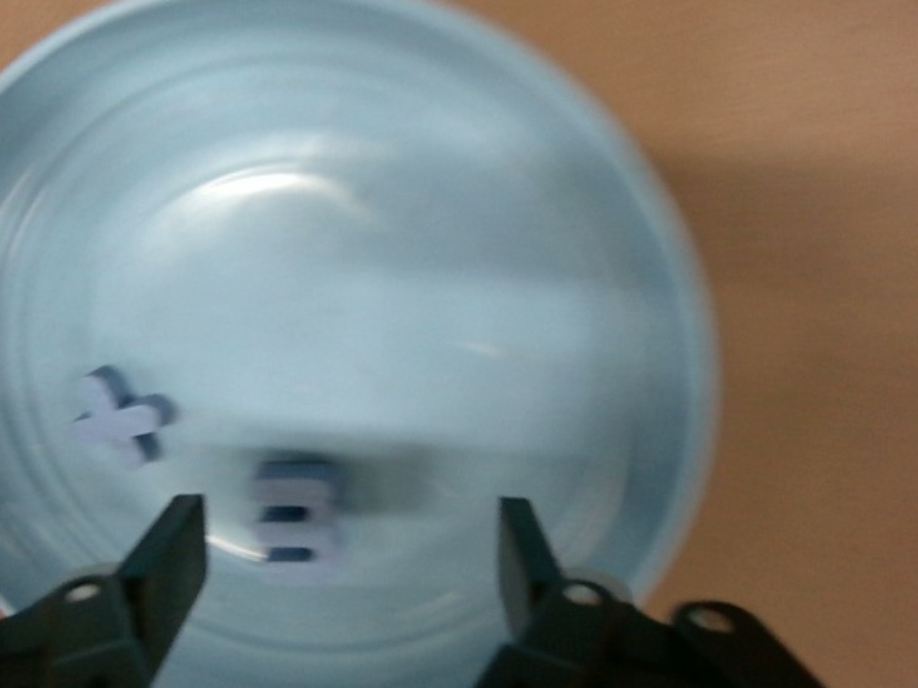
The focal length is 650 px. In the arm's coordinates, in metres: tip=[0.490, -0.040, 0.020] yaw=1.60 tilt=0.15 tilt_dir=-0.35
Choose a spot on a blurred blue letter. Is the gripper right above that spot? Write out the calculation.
Blurred blue letter: at (299, 508)
Going straight down, the gripper lands at: (359, 500)
Gap right in the image: about -0.017 m
Gap up in the image: about -0.002 m
Image right, in the arm's axes = (cos(yaw), sin(yaw)) = (cos(1.60), sin(1.60)) = (-0.029, 1.000)
Image up, in the arm's axes = (-sin(yaw), cos(yaw)) = (-1.000, -0.029)
Move = gap right * image right + gap up * image up = -0.017 * (-0.029, 1.000) + (-0.002) * (-1.000, -0.029) = (0.002, -0.017) m
Goal = tip + move = (0.490, -0.040) + (0.002, -0.017) = (0.492, -0.057) m
Length of the move = sqrt(0.002^2 + (-0.017)^2) = 0.017 m
Lined up (within 0.02 m)? 0.017 < 0.02, so yes
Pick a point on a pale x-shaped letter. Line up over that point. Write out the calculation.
Pale x-shaped letter: at (119, 423)
Going straight down, the gripper lands at: (359, 500)
Gap right in the image: about -0.064 m
Gap up in the image: about 0.026 m
Image right, in the arm's axes = (cos(yaw), sin(yaw)) = (cos(1.60), sin(1.60)) = (-0.029, 1.000)
Image up, in the arm's axes = (-sin(yaw), cos(yaw)) = (-1.000, -0.029)
Move = gap right * image right + gap up * image up = -0.064 * (-0.029, 1.000) + 0.026 * (-1.000, -0.029) = (-0.024, -0.065) m
Goal = tip + move = (0.490, -0.040) + (-0.024, -0.065) = (0.466, -0.105) m
Length of the move = sqrt((-0.024)^2 + (-0.065)^2) = 0.069 m
Lined up before moving (within 0.02 m)? 0.069 >= 0.02, so no
